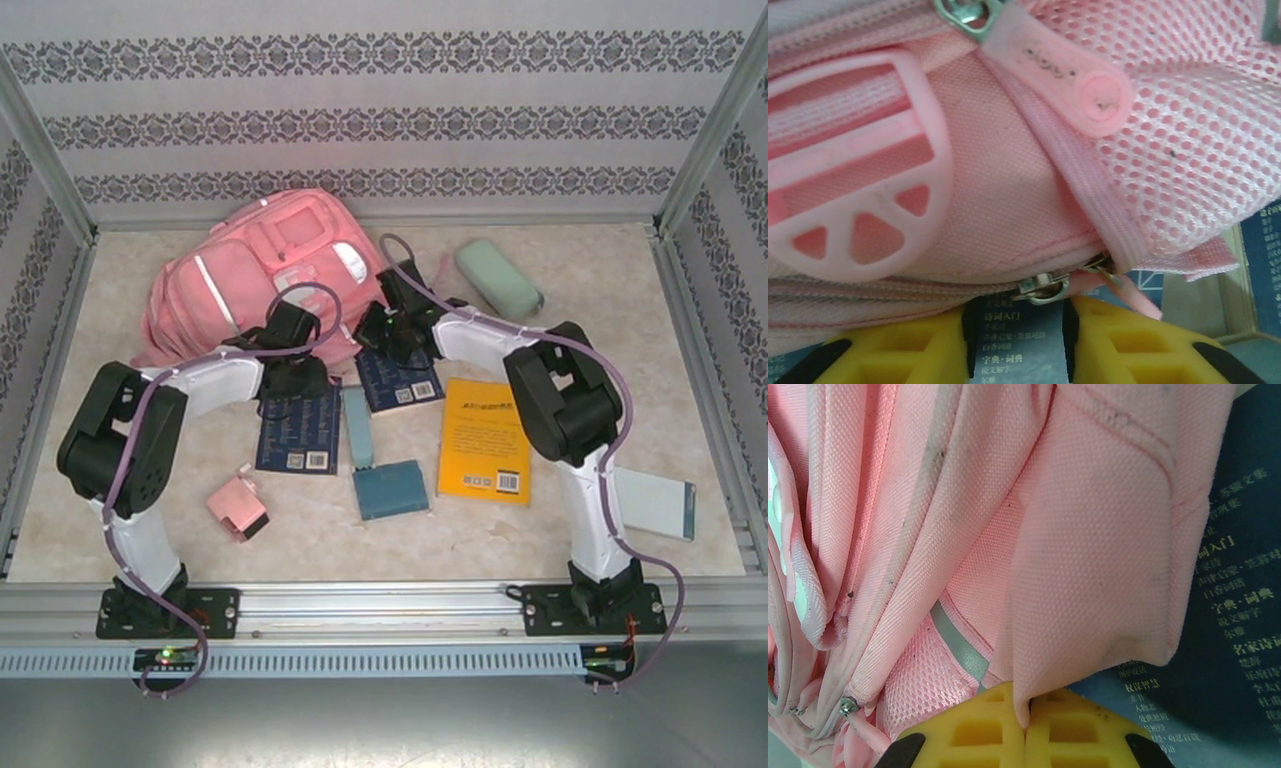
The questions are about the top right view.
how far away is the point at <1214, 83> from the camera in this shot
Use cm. About 7.1 centimeters.
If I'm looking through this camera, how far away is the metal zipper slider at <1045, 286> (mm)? About 82 millimeters.
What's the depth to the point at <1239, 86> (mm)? About 72 millimeters.
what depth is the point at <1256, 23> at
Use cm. About 7.2 centimeters.
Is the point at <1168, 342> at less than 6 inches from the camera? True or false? True.
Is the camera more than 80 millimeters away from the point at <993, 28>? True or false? False.
